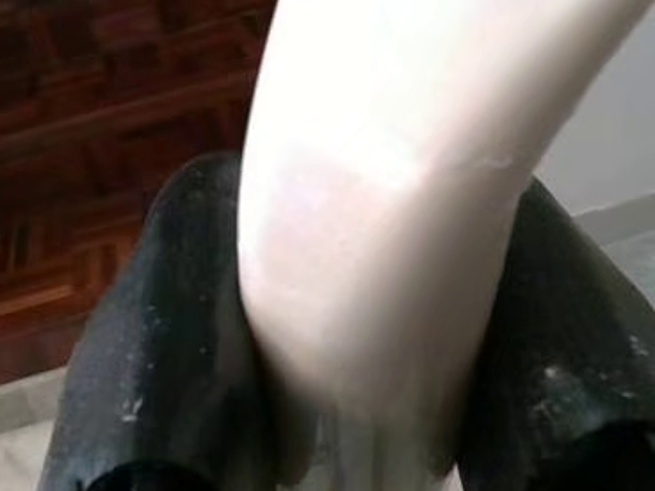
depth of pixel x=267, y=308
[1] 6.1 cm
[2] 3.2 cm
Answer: [1]
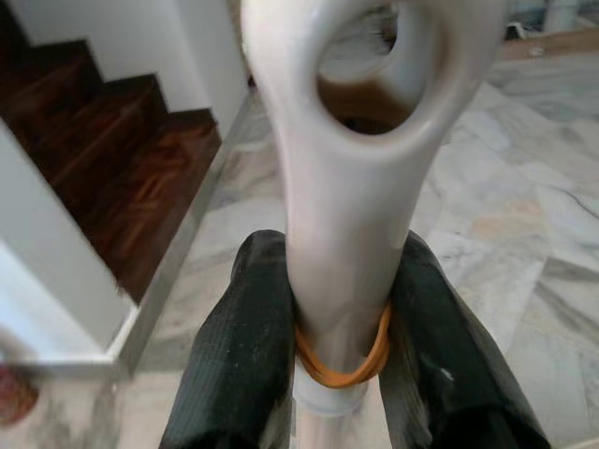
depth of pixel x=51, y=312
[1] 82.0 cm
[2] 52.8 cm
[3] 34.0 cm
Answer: [1]
